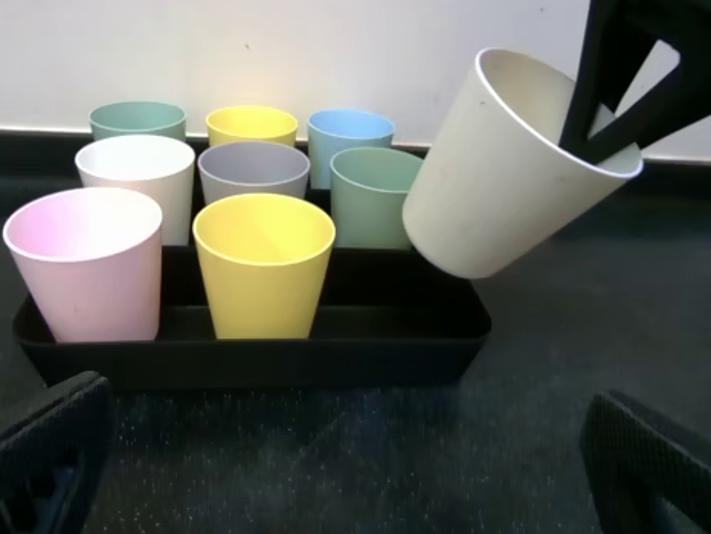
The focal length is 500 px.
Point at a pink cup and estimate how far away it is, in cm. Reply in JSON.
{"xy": [83, 234], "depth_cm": 28.4}
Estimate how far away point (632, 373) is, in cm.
31.9
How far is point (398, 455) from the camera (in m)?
0.256
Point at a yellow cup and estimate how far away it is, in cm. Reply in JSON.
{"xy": [263, 234], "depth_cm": 30.2}
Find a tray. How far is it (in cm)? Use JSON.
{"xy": [402, 325], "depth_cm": 33.7}
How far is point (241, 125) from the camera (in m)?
0.413
